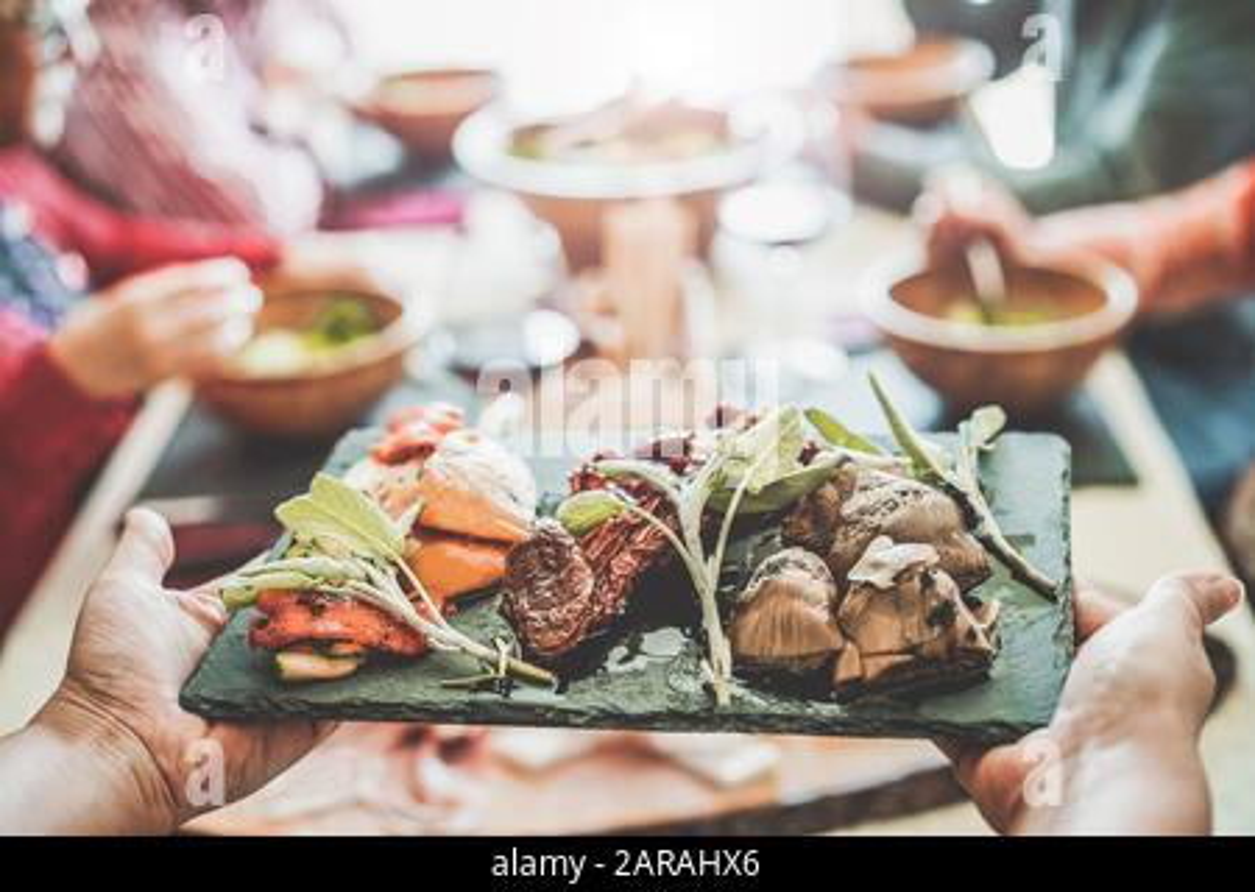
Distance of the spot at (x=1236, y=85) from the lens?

143.5 cm.

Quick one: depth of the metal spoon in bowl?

116.7 cm.

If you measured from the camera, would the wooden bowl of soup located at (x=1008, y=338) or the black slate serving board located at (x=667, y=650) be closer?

The black slate serving board.

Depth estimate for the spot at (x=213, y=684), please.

77.9 cm.

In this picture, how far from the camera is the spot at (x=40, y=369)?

120.7 cm.

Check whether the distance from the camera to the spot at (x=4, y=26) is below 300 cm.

Yes.

